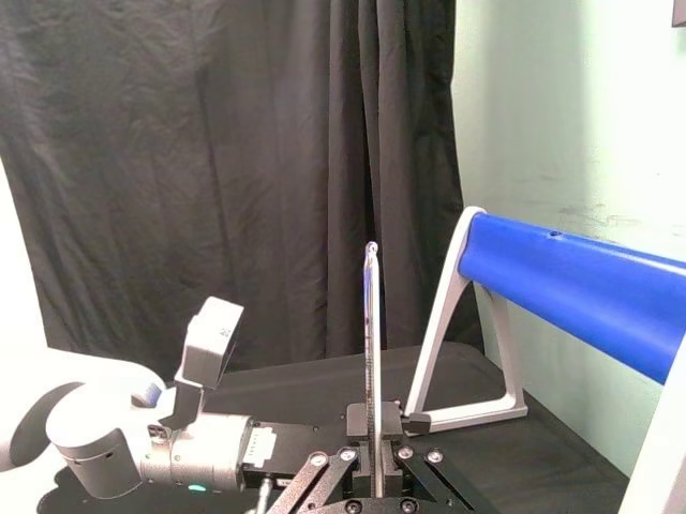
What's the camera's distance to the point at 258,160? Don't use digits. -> One hundred sixteen centimetres
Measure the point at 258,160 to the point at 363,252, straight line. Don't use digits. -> Forty centimetres
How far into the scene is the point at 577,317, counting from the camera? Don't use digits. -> Thirty centimetres
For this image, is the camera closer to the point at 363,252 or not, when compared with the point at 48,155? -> Yes
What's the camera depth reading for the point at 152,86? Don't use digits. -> One hundred sixteen centimetres
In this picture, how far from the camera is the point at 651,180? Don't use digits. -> Sixty-six centimetres
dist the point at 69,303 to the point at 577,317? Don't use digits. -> One hundred fifty-one centimetres
